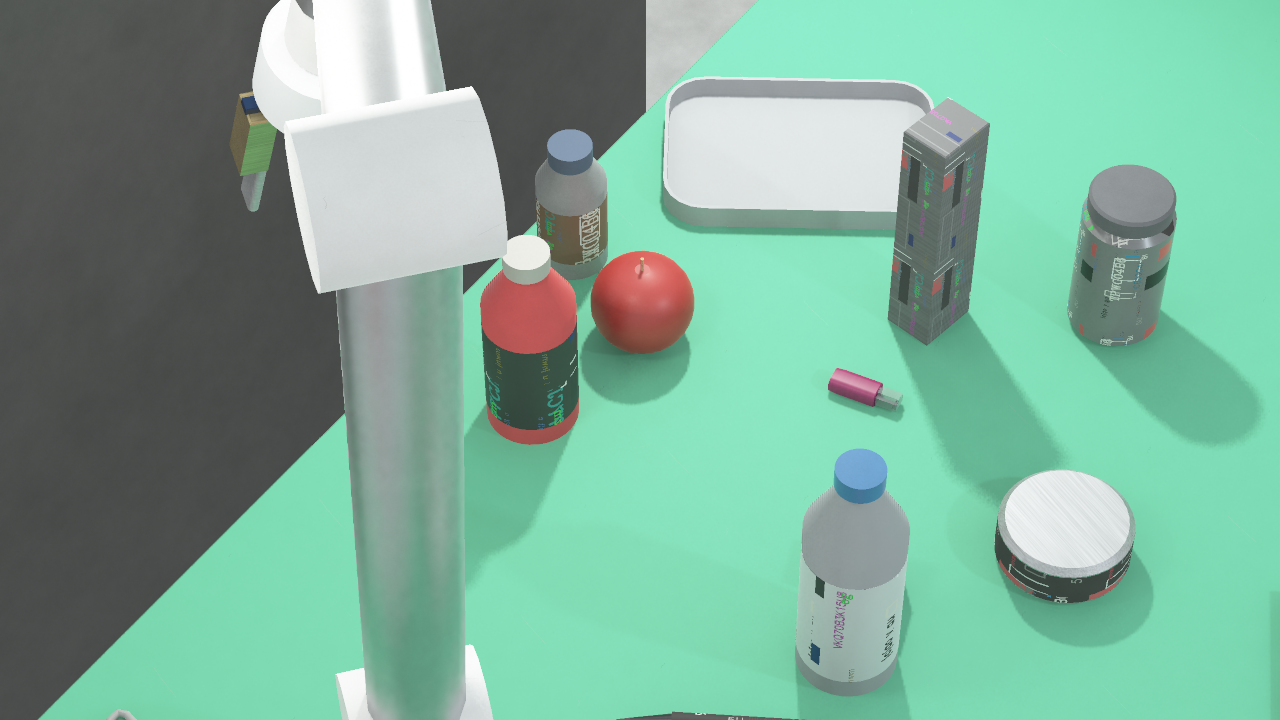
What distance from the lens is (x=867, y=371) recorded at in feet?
6.601

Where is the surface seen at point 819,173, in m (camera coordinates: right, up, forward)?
(0.125, 0.130, 2.129)

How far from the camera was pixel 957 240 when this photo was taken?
1.972 m

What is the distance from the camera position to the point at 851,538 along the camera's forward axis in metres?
1.740

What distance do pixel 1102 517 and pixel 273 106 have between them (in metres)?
0.584

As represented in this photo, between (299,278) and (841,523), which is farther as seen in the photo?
(299,278)

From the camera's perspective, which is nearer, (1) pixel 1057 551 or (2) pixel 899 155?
(1) pixel 1057 551

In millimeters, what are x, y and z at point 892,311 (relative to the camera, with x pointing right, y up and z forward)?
(168, 32, 2032)

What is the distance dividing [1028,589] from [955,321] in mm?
231

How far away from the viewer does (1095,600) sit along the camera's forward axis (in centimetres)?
188.8

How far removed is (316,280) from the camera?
4.047 ft

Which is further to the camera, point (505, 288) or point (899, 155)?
point (899, 155)

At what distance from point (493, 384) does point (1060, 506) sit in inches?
14.41

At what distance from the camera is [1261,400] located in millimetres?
1994

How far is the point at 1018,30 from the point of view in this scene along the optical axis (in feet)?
7.313

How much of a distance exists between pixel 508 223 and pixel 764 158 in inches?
25.07

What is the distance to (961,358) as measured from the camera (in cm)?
201.9

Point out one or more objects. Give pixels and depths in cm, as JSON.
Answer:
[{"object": "tray", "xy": [787, 151], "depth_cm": 214.3}, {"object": "bottle", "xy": [572, 206], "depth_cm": 201.3}]
